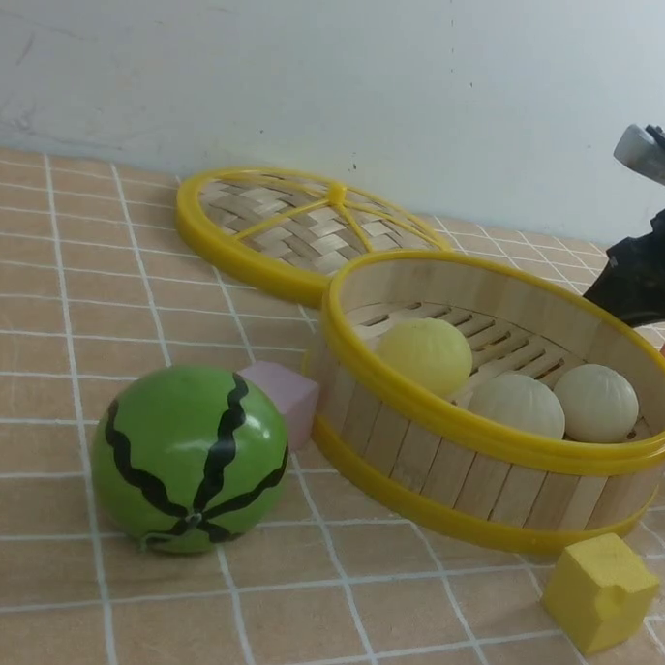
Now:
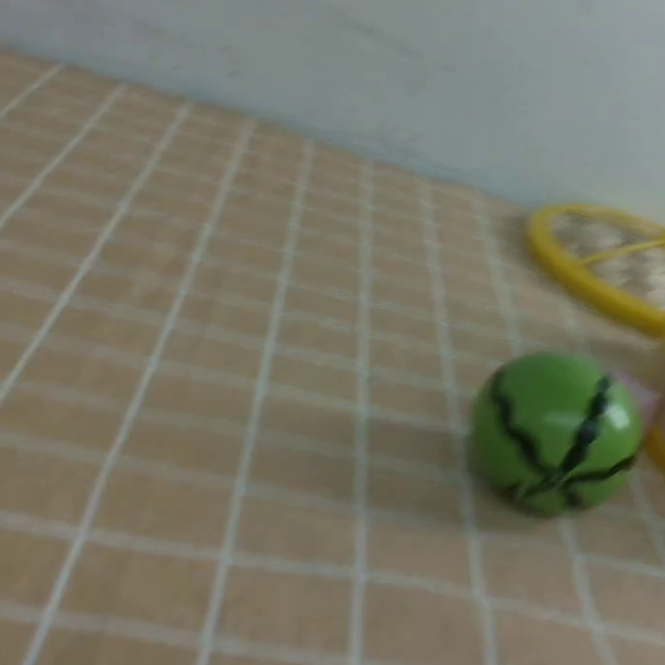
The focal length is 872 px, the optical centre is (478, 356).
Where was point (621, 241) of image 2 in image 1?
[284, 205]
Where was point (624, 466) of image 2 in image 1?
[272, 480]
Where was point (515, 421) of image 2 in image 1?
[133, 463]
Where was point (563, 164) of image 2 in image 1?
[212, 123]
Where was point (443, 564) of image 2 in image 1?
[69, 648]
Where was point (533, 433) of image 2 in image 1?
[155, 472]
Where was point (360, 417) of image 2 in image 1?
out of view
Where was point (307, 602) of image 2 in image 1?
out of view
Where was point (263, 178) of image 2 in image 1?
out of view
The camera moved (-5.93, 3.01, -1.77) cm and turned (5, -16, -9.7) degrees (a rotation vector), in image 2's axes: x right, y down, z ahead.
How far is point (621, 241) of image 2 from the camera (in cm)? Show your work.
Same point in image 1: (284, 205)
Lens distortion: small
Corrected for the turn = (284, 205) rotated by (-5, 16, 9.7) degrees = (551, 275)
Parallax in x = 551 - 621 = -70 px
Pixels from centre = 551 - 478 = 73 px
Depth = (focal length · move right - pixels from centre · move ahead) / parallax = (872 · (-5.93) - 73 · (-1.77)) / (-70) = (-5170.96 - (-129.21)) / (-70) = -5041.75 / (-70) = 72.0 cm
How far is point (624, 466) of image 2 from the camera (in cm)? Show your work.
Same point in image 1: (272, 480)
Lens distortion: small
Corrected for the turn = (272, 480) rotated by (-5, 16, 9.7) degrees = (493, 538)
Parallax in x = 493 - 624 = -131 px
Pixels from centre = 493 - 478 = 15 px
Depth = (focal length · move right - pixels from centre · move ahead) / parallax = (872 · (-5.93) - 15 · (-1.77)) / (-131) = (-5170.96 - (-26.55)) / (-131) = -5144.41 / (-131) = 39.3 cm
